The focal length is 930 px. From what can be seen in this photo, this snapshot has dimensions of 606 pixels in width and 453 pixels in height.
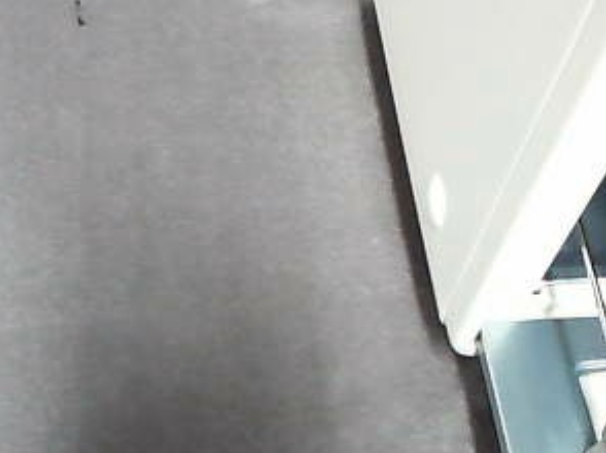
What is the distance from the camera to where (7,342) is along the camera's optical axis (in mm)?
336

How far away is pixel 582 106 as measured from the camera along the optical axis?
0.709ft

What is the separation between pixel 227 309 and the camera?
35.2 cm

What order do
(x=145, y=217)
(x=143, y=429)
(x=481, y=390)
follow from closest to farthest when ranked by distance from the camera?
(x=143, y=429)
(x=481, y=390)
(x=145, y=217)

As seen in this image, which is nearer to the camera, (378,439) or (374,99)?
(378,439)

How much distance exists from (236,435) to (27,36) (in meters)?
0.203

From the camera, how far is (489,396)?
12.19 inches

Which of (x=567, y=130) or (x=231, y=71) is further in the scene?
(x=231, y=71)

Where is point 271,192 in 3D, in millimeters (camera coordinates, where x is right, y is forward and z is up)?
(-13, 386, 14)

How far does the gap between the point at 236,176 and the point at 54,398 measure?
0.384ft

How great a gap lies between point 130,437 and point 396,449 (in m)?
0.092

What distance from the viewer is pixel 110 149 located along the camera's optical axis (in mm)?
391

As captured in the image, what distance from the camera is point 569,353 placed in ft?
1.012

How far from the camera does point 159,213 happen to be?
374 mm

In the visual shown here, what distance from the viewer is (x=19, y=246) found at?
1.179 ft

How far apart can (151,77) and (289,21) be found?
72mm

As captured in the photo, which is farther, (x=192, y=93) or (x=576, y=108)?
(x=192, y=93)

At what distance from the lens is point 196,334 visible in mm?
345

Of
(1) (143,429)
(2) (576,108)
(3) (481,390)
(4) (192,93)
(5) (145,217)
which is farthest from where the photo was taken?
(4) (192,93)

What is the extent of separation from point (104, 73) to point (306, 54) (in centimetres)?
8.8

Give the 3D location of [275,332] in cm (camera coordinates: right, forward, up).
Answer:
(-1.0, 34.8, -4.0)

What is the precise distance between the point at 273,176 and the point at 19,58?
0.117m

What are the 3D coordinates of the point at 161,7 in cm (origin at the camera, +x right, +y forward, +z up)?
(-6.2, 44.0, 9.8)
